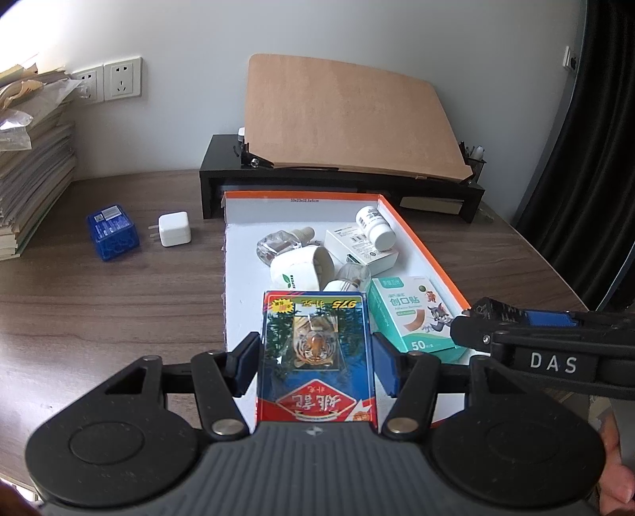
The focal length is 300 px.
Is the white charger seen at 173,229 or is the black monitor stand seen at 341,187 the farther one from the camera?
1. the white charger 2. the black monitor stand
2
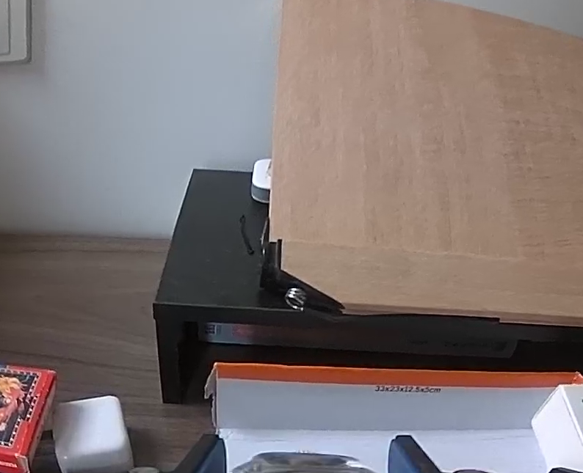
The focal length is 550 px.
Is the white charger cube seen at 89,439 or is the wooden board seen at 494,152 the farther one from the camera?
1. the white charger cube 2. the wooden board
2
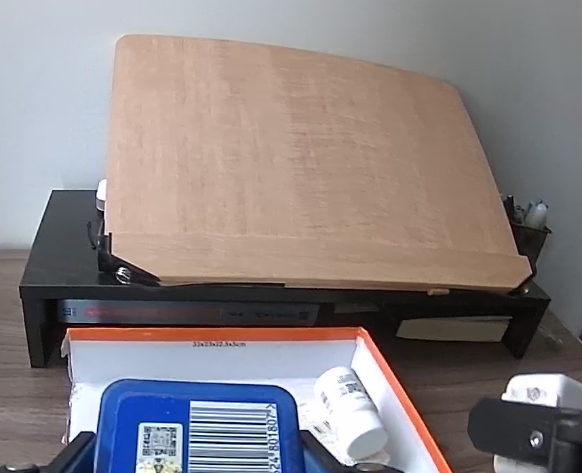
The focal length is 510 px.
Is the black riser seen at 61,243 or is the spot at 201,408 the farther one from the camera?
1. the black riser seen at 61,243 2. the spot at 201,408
1
